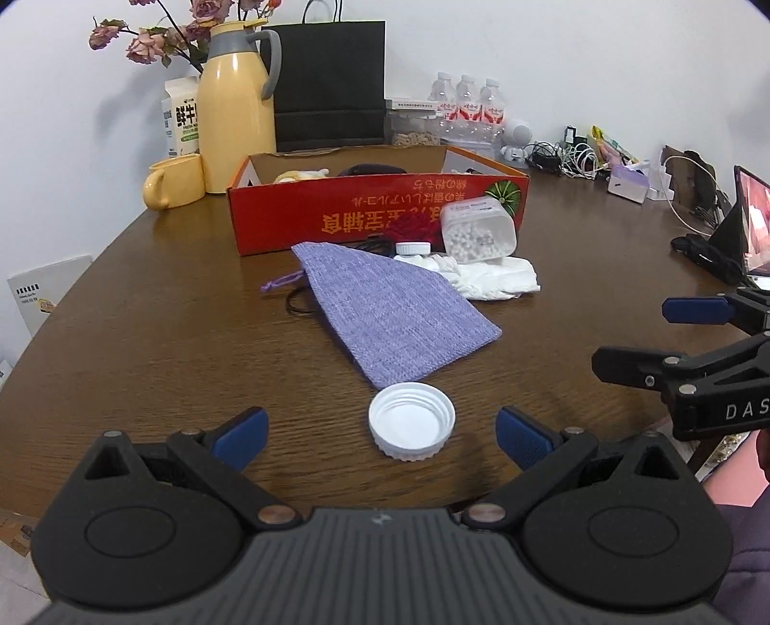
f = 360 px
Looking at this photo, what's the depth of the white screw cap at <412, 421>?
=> roughly 16.7 centimeters
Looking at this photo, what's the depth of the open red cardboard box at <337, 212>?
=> roughly 33.7 centimeters
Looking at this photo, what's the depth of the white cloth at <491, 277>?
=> roughly 28.9 centimeters
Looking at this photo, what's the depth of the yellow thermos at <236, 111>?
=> roughly 47.6 centimeters
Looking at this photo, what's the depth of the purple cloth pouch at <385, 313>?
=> roughly 23.7 centimeters
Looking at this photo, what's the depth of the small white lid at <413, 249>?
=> roughly 29.9 centimeters
